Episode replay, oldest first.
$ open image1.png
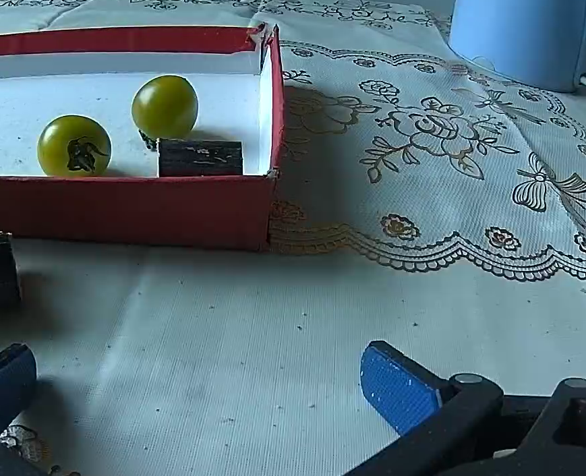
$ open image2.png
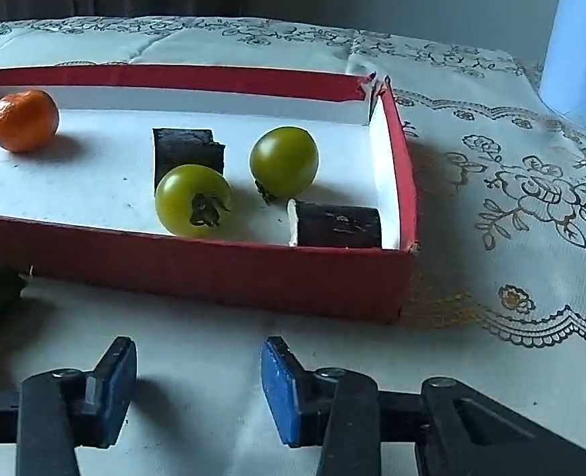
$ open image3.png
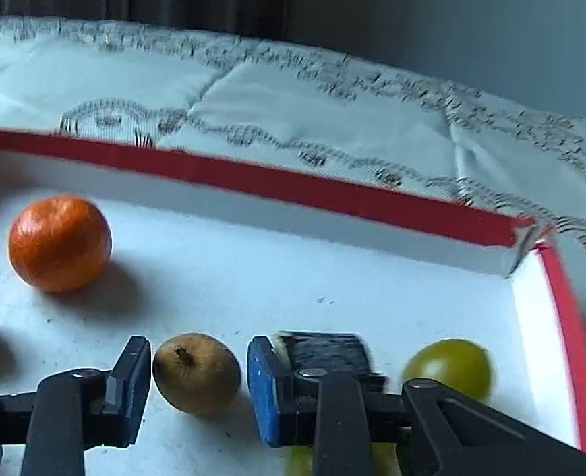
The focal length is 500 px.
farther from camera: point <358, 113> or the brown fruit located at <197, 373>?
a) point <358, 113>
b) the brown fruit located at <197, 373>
a
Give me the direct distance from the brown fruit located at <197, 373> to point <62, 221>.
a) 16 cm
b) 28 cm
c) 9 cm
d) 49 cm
c
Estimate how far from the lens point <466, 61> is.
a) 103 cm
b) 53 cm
a
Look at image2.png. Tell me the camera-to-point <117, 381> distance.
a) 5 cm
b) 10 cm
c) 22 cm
b
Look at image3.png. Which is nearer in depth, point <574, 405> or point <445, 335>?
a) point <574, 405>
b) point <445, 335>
a
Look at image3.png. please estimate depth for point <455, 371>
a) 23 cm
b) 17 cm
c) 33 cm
b
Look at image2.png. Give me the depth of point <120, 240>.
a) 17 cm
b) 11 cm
a
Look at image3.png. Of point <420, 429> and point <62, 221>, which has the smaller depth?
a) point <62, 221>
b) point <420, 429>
b
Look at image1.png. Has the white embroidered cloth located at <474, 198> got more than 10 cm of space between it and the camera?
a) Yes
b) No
a
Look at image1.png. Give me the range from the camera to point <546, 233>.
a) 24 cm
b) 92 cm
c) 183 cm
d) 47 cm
a
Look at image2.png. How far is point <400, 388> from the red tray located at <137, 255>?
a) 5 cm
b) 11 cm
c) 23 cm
b
